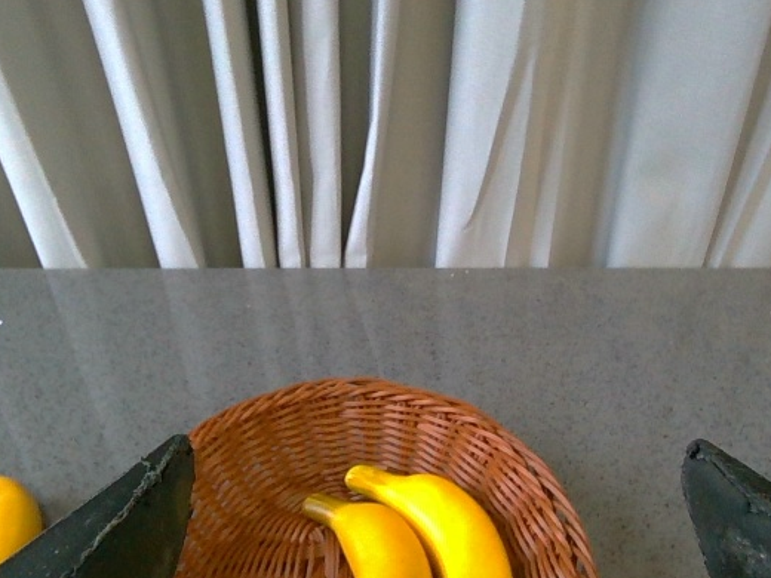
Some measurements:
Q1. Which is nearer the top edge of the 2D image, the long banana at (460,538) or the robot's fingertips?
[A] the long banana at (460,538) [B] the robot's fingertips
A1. B

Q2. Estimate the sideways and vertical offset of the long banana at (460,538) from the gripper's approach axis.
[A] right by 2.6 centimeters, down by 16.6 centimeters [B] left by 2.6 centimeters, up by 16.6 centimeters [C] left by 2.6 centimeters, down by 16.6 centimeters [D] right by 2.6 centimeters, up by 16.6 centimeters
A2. A

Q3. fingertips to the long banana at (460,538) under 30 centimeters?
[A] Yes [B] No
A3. A

